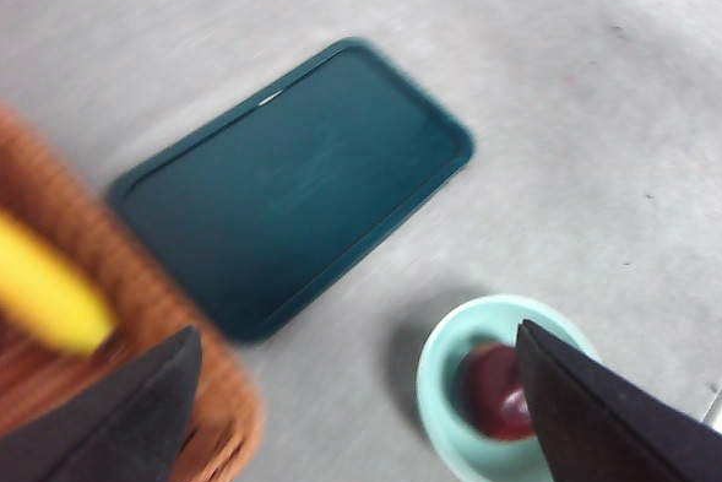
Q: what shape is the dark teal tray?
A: Rectangle with rounded corners
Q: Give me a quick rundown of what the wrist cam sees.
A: Looking down at a grey surface with a dark teal tray, a brown woven basket holding something yellow, and a mint-coloured bowl with a dark red round item in it. Two dark gripper fingers show at the bottom of the frame. The image is a bit blurry, mostly on the left.
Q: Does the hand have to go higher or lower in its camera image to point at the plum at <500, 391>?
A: Down.
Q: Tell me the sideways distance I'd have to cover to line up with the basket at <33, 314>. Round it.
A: Left: 19 centimetres.
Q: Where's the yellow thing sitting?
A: In the woven basket
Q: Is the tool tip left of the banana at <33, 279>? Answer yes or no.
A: No.
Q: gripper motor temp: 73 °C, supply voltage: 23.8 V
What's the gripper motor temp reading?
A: The gripper motor temp is 73 °C.
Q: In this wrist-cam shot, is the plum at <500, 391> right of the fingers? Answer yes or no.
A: Yes.
